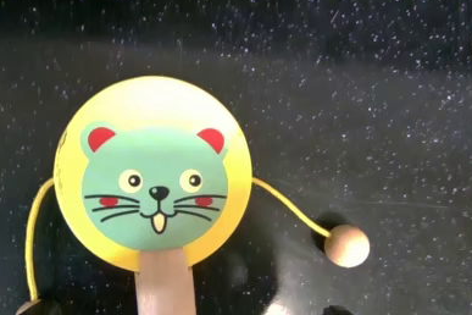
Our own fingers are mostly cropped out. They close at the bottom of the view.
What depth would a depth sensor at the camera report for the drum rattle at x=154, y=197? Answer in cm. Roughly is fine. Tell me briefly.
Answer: 9 centimeters or so.
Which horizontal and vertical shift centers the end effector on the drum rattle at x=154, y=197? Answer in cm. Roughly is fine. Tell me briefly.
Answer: Approximately 1 centimeter left and 3 centimeters up.
